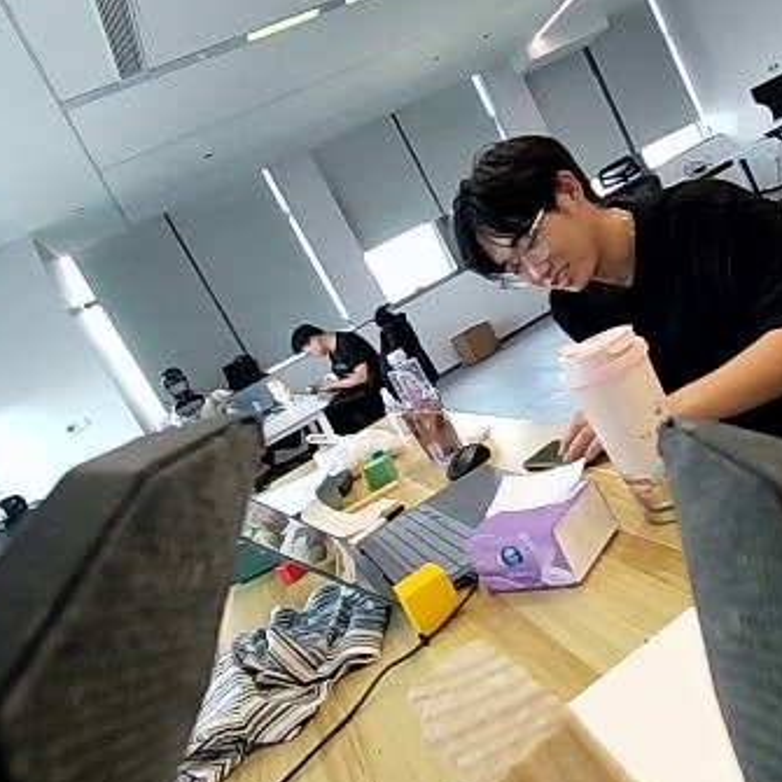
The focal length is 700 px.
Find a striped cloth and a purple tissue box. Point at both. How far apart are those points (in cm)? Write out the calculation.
Striped cloth: pixel (276, 673), depth ≈ 71.9 cm
Purple tissue box: pixel (542, 547), depth ≈ 65.1 cm
Offset in the image plane ≈ 29.9 cm
Depth offset = 71.9 − 65.1 = 6.8 cm
Straight-line distance = √(offset in the image plane² + depth offset²) = √(29.9² + 6.8²) = 30.7 cm
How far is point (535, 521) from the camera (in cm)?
66.6
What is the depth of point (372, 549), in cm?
94.8
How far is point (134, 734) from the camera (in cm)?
6.7
